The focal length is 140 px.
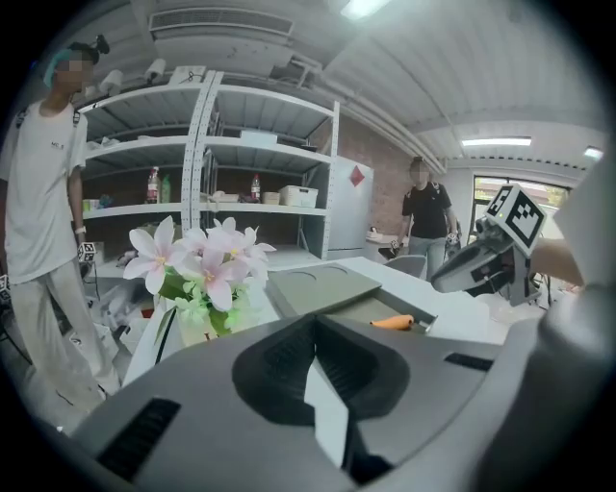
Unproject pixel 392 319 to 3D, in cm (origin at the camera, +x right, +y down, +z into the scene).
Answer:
(15.5, 14.0, 23.6)

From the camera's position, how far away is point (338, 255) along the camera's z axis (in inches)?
54.86

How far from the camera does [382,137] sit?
208.1 cm

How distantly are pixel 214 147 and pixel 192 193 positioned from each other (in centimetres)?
36.0

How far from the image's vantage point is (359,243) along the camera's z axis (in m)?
1.472

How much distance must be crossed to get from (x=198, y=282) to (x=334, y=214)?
1226 mm

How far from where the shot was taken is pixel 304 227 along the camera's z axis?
161.4cm

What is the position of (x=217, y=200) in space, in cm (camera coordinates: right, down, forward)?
(-57.5, -28.3, 78.9)

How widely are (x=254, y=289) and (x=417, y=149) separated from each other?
3.554 metres

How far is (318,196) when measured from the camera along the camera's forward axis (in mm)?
1278

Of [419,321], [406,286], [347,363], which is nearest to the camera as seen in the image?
[347,363]

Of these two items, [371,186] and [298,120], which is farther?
[371,186]

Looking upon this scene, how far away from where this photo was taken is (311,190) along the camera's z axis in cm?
105.6

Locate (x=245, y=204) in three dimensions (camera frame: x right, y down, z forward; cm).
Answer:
(-40.5, -26.5, 85.7)

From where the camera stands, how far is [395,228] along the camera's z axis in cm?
267.6

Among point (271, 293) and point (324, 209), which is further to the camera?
point (324, 209)

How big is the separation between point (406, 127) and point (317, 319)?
356.6 centimetres

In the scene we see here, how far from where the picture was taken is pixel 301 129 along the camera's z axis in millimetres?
1257

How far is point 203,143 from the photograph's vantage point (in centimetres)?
66.1

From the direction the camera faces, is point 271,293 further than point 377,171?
No

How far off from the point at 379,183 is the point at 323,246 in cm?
183.9

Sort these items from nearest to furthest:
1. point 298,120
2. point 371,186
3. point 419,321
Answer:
point 419,321
point 298,120
point 371,186

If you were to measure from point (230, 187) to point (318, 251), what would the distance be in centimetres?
108.7
